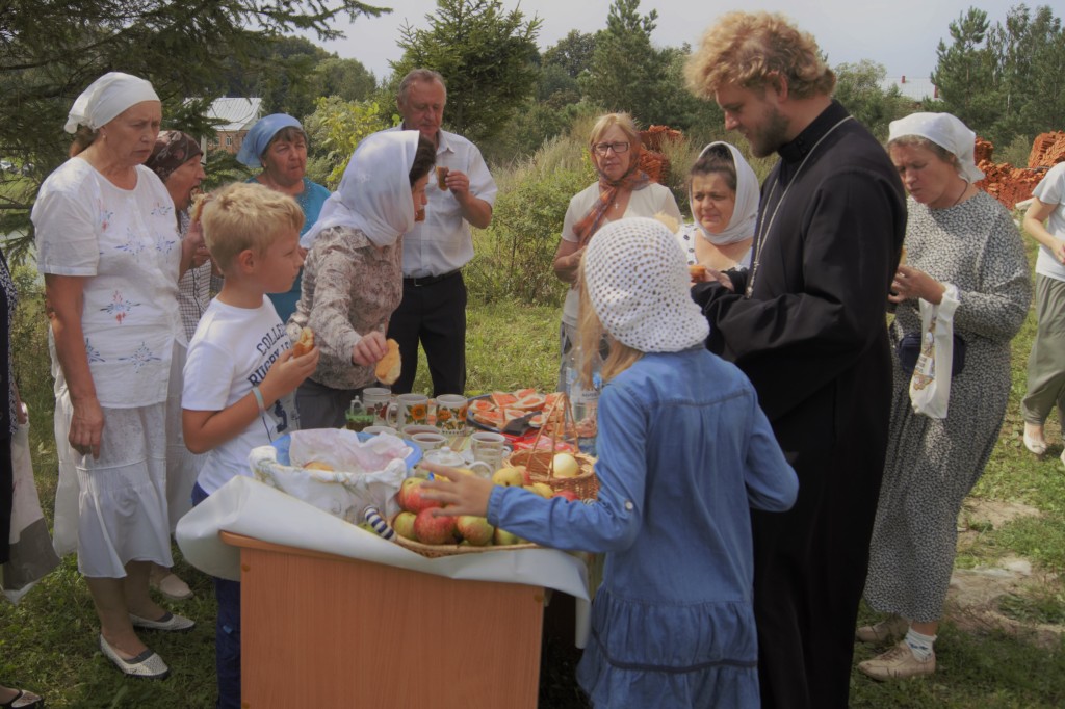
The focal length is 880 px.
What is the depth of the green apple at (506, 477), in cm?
226.6
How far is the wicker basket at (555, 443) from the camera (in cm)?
242.2
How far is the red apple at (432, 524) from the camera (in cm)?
201.6
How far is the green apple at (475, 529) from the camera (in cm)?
202.0
